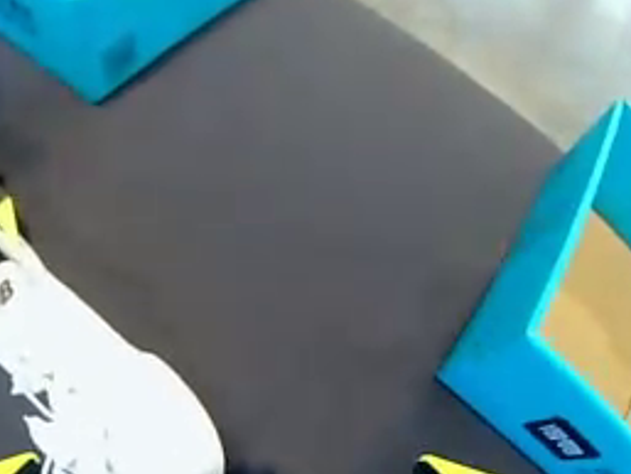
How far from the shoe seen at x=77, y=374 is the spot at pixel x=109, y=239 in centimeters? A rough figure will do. 16 centimeters
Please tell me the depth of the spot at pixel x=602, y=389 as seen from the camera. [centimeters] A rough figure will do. 46 centimeters
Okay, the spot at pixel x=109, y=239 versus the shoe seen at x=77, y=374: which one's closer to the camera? the shoe seen at x=77, y=374
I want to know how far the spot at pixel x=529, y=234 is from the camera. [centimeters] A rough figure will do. 47 centimeters
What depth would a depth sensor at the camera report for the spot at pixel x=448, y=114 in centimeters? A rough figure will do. 56 centimeters
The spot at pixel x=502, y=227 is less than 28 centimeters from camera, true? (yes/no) no
